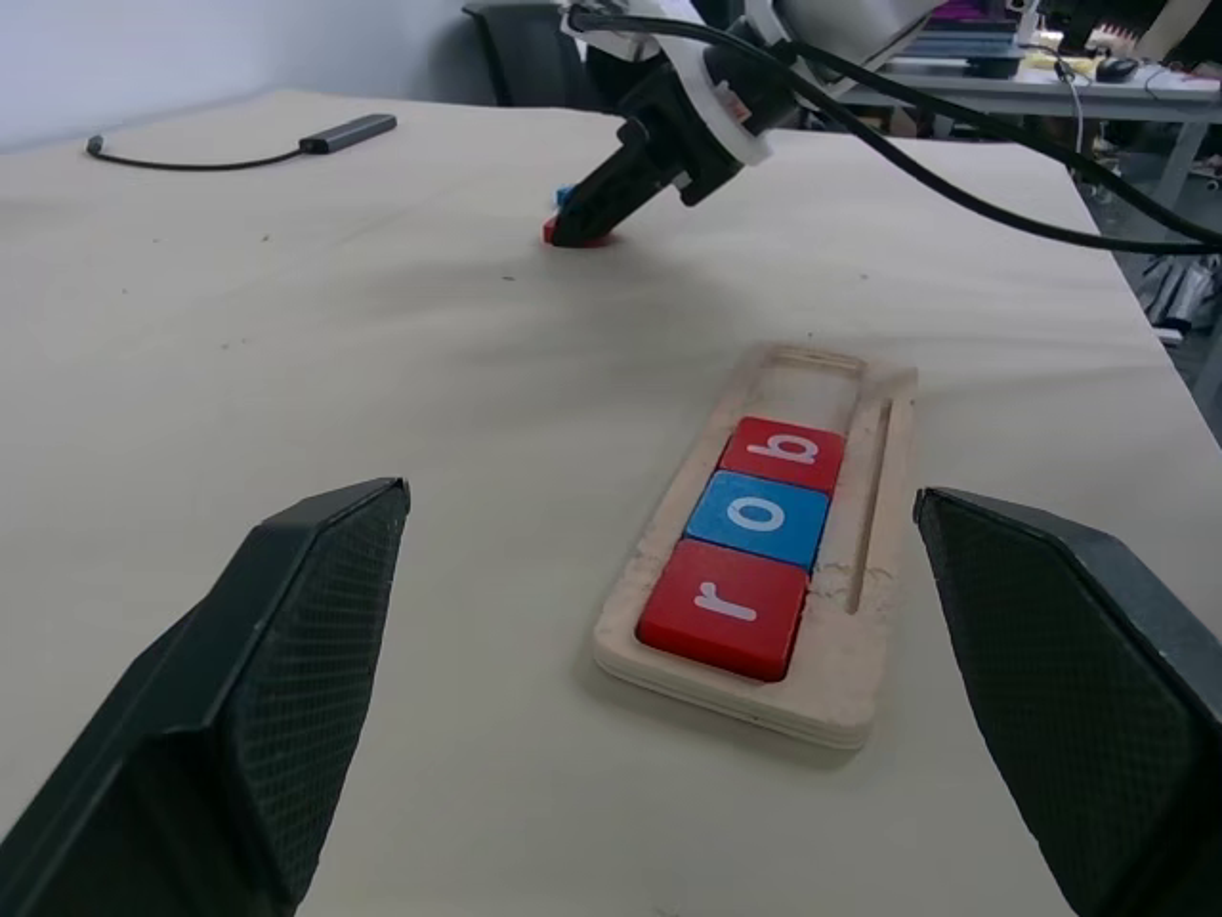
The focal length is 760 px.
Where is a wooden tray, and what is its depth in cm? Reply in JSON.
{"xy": [825, 698], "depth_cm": 17.0}
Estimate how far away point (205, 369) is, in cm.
31.9
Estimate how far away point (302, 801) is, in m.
0.069
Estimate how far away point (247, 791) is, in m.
0.061
